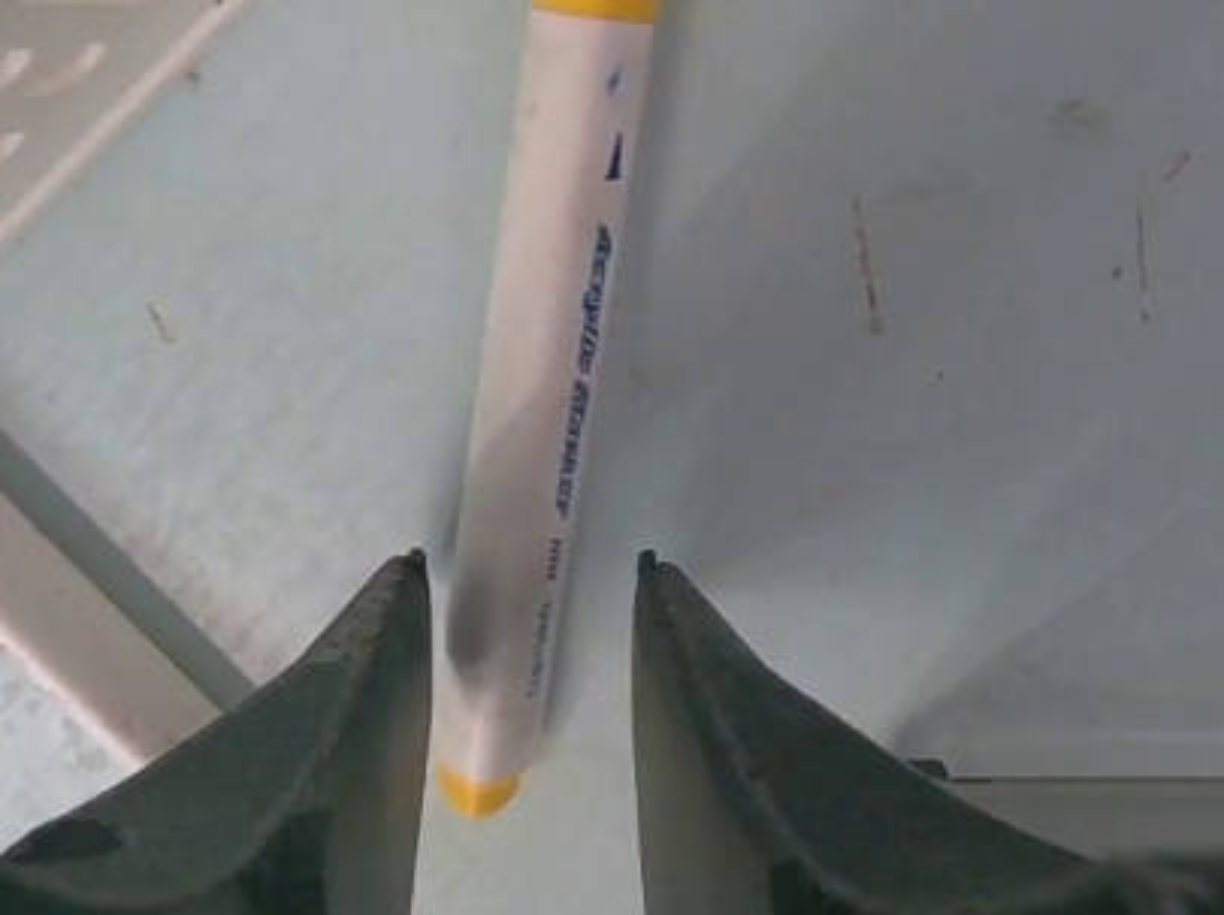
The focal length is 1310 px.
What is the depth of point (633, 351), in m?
0.14
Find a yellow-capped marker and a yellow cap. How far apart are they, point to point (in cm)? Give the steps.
Yellow-capped marker: pixel (545, 261), depth ≈ 13.4 cm
Yellow cap: pixel (472, 798), depth ≈ 16.0 cm
Gap in the image plane ≈ 6.3 cm
Depth gap = 16.0 - 13.4 = 2.6 cm
Distance = √(gap in the image plane² + depth gap²) = √(6.3² + 2.6²) = 6.8 cm
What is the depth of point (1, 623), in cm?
15.5
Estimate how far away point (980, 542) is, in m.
0.15
